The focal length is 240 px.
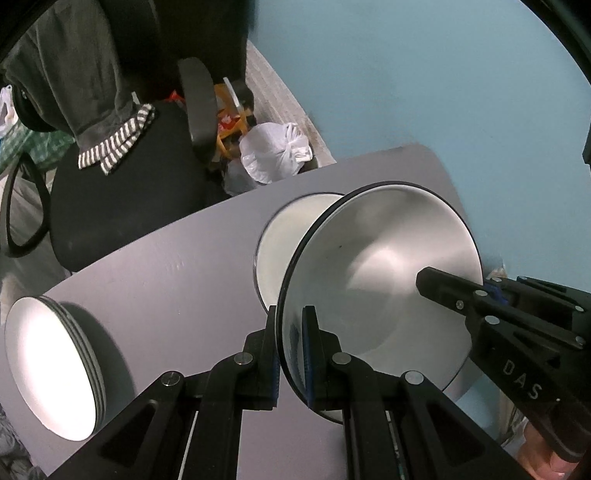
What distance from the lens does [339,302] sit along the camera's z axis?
122 mm

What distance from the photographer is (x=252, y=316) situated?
215 mm

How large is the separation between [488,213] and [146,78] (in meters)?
1.036

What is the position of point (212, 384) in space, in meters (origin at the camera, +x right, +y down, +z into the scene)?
(-0.025, 0.044, 0.060)

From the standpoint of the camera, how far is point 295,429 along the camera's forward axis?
0.194 m

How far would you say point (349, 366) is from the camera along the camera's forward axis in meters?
0.068

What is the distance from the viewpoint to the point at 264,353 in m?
0.078

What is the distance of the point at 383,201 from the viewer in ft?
0.338

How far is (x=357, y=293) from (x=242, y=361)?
0.076 metres

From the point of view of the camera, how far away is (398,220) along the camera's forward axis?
0.113m

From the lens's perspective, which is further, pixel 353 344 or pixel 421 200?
pixel 353 344

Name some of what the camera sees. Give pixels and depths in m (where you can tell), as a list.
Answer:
- stacked white bowls [279, 245]
- white dark-rimmed ceramic bowl [383, 287]: 0.128 m

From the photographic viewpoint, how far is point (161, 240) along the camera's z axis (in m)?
0.213

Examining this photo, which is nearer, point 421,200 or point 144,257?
point 421,200

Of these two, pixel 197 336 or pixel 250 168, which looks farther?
pixel 250 168

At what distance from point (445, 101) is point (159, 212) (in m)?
0.537

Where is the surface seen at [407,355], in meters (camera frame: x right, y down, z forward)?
(0.062, 0.063, 0.110)

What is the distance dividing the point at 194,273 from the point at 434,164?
0.345m
